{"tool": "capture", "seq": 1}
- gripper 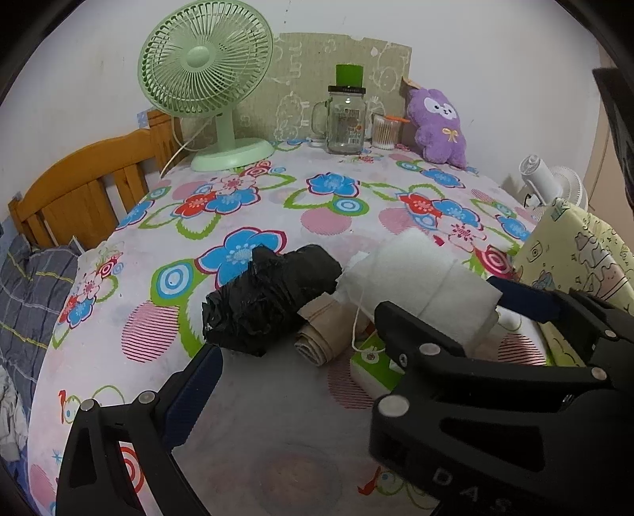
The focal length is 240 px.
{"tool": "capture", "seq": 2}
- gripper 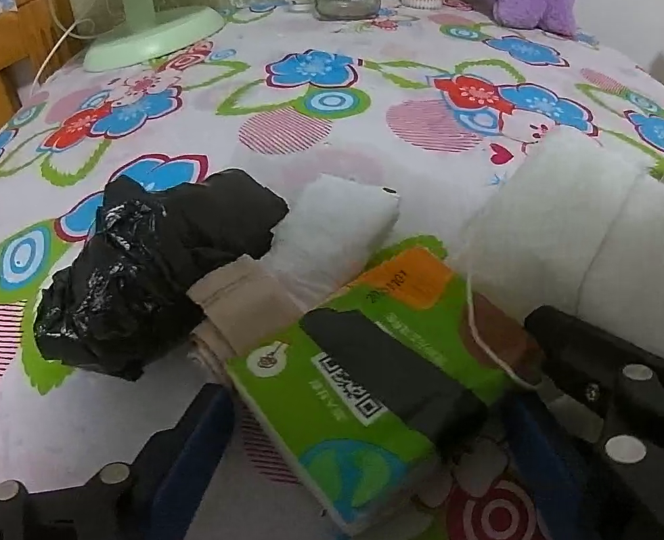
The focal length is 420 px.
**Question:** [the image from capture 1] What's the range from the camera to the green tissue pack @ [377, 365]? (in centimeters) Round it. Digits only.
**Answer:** 12

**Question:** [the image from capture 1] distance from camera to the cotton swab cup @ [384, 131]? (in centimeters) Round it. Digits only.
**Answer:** 46

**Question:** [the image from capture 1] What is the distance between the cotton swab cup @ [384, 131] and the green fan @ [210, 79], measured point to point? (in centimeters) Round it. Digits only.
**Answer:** 38

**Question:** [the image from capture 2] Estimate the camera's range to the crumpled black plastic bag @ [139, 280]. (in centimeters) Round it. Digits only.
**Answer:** 12

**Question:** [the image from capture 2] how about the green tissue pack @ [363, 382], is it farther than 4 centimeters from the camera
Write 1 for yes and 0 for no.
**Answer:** 1

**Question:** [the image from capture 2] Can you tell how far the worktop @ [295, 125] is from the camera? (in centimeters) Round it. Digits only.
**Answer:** 23

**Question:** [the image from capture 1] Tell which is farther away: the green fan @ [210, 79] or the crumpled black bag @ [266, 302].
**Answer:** green fan

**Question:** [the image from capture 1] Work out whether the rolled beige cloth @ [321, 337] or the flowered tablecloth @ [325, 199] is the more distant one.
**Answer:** flowered tablecloth

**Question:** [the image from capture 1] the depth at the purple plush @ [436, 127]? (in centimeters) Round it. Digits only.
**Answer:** 41

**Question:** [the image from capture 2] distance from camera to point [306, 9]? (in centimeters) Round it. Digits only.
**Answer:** 44

